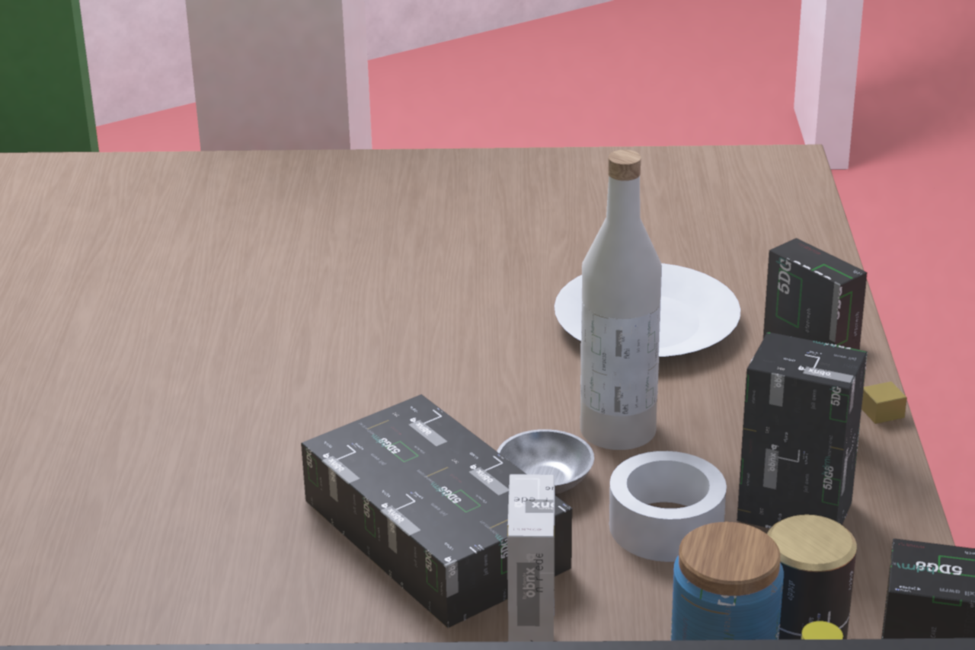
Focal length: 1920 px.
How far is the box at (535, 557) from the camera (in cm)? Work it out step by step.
Real size ≈ 3.6 cm
Edge pixels: (507, 557), (554, 557)
Size in the image = 554 − 507 = 47 px
Distance from the camera = focal length × real size / size in the image = 1920 × 3.6 / 47 = 147.1 cm
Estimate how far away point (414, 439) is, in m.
1.786
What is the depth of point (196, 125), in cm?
419.7
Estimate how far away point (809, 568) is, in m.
1.551
